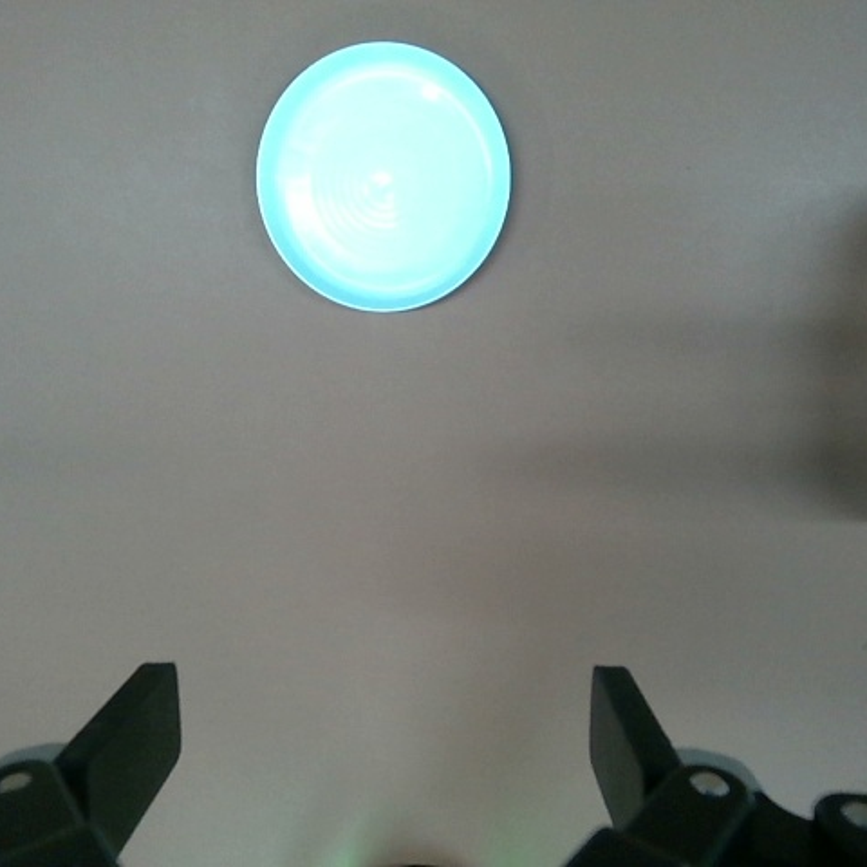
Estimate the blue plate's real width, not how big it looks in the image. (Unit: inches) roughly 7.4in
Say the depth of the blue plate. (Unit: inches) roughly 20.4in
